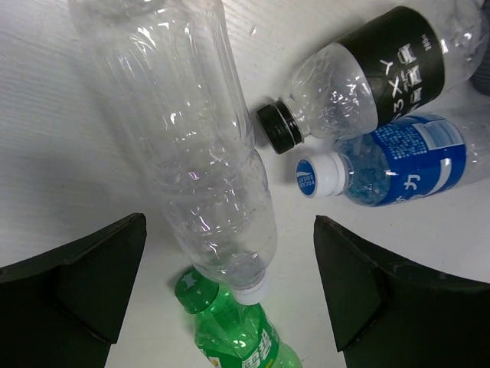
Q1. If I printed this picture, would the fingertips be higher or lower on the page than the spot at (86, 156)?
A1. lower

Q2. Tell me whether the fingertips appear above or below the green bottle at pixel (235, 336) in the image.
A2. above

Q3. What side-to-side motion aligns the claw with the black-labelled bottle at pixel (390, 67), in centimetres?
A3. 8.6 centimetres to the right

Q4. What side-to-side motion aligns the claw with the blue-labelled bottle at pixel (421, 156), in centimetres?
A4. 12.5 centimetres to the right

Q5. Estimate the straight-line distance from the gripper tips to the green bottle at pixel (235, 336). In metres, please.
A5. ~0.129 metres

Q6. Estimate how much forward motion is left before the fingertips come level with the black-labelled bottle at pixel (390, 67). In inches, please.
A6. ~2.7 inches

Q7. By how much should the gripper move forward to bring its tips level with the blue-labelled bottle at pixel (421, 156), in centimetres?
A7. ~5.9 centimetres

